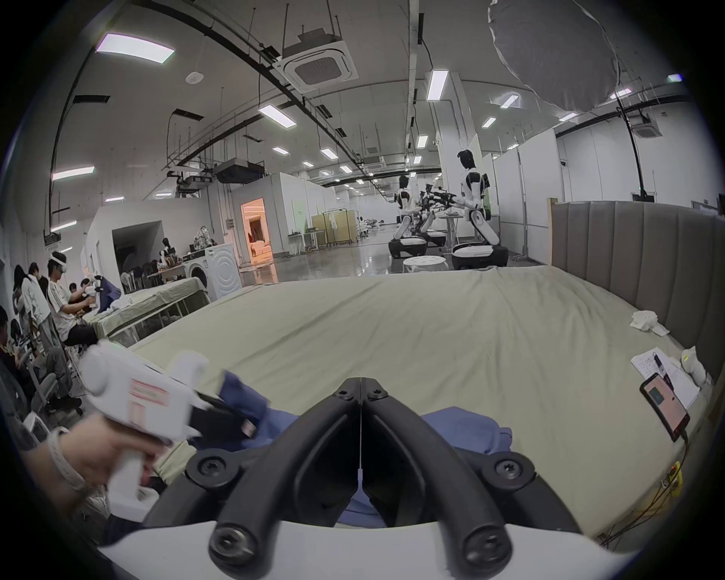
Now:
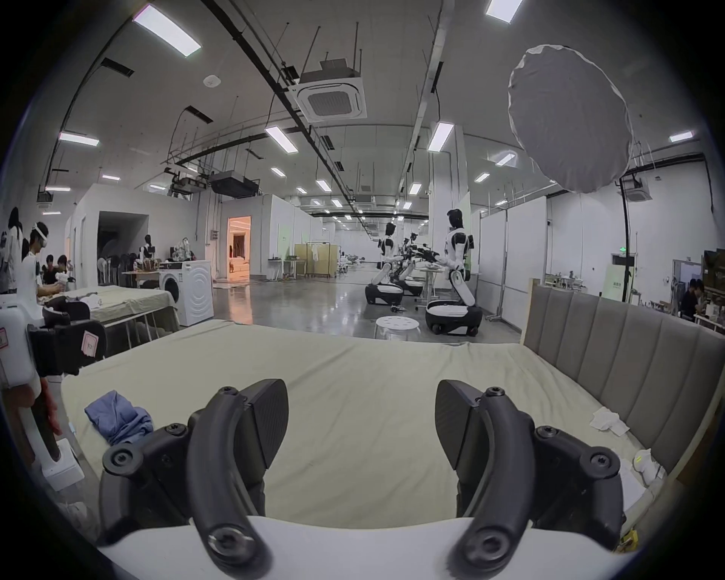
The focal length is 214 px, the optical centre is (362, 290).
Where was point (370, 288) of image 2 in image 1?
[394, 243]
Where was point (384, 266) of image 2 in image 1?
[404, 219]
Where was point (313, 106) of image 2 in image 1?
[302, 77]
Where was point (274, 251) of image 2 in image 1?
[292, 227]
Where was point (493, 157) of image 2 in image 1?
[496, 100]
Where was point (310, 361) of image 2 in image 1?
[342, 296]
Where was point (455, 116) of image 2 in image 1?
[448, 63]
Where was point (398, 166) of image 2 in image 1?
[401, 123]
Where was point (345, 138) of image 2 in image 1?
[341, 104]
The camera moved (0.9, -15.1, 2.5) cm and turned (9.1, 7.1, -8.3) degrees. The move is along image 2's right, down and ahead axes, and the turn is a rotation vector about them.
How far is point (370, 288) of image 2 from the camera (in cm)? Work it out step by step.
In image 1: (394, 243)
Lens distortion: small
Corrected for the turn = (394, 243) rotated by (-9.1, -7.1, 8.3) degrees = (371, 281)
Parallax in y = 281 - 288 = -7 px, too small to triangulate
Depth ≈ 396.3 cm
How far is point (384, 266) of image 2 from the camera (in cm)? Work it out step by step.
In image 1: (404, 219)
Lens distortion: small
Corrected for the turn = (404, 219) rotated by (-9.1, -7.1, 8.3) degrees = (383, 260)
Parallax in y = 260 - 266 = -6 px, too small to triangulate
Depth ≈ 396.1 cm
